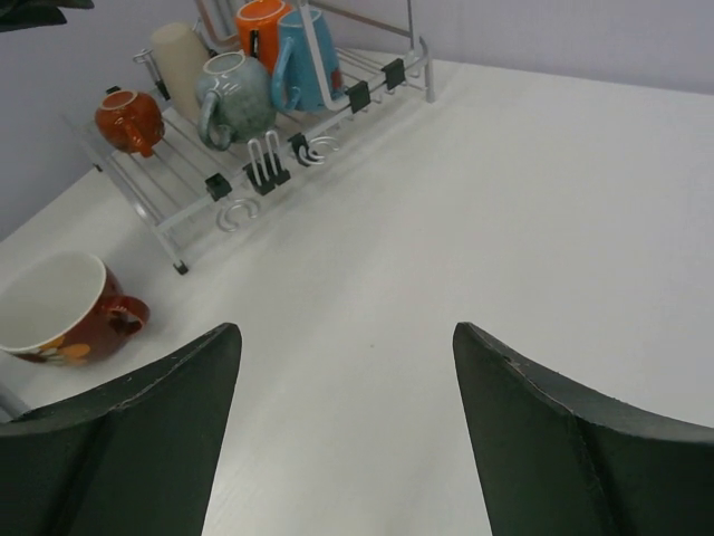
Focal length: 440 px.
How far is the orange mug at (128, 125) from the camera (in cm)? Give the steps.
True span: about 8.2 cm
Edge pixels: (116, 148), (146, 94)
Span in pixels = sqrt((146 - 116)^2 + (148 - 94)^2) = 62 px
Depth = focal length * true span / span in pixels = 440 * 8.2 / 62 = 58.2 cm
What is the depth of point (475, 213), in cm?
48.4
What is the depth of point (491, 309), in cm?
40.8
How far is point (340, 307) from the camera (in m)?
0.439
